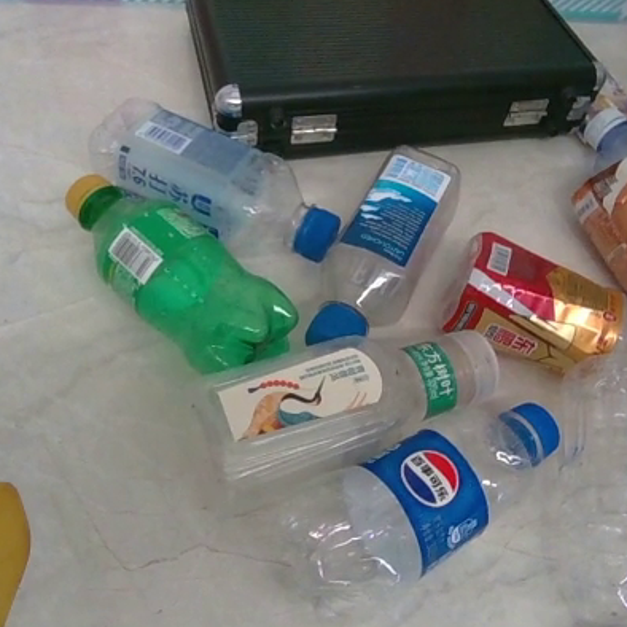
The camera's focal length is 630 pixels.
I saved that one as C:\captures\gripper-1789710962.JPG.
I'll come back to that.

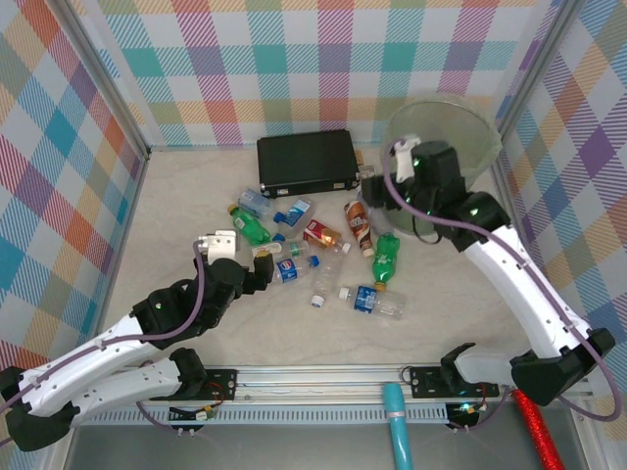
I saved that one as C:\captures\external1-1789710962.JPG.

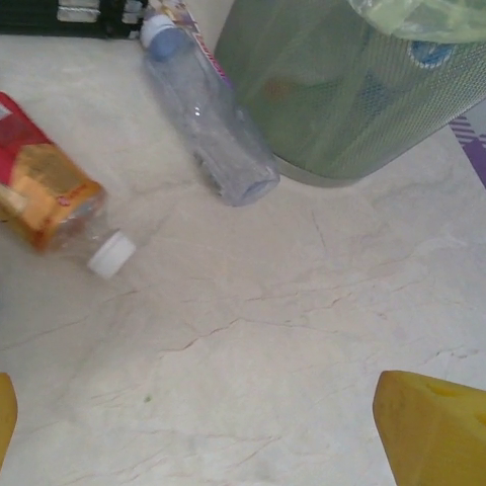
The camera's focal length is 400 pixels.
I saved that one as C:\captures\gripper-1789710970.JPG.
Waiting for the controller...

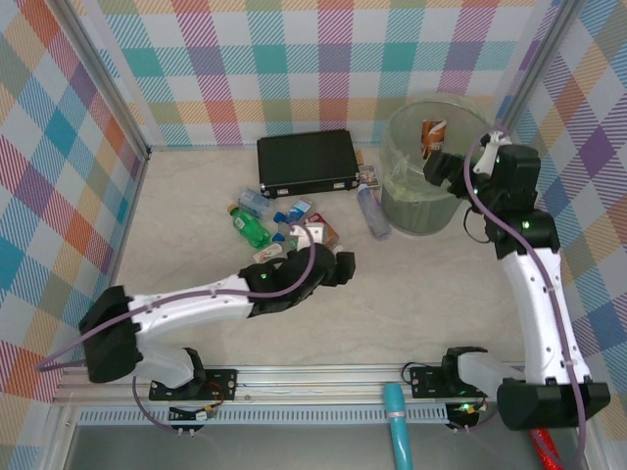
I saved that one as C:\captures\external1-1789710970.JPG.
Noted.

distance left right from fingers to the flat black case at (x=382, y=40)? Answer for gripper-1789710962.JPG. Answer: right 1.5 inches
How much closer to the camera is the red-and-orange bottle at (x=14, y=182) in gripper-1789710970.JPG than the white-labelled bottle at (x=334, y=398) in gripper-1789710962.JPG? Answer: 2.6 inches
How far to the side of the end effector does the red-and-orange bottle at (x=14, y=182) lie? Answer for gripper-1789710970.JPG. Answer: left 3.9 inches
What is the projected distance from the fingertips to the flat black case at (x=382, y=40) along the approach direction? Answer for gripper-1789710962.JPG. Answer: 16.6 inches
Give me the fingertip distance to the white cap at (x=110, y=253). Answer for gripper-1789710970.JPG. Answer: 6.4 inches
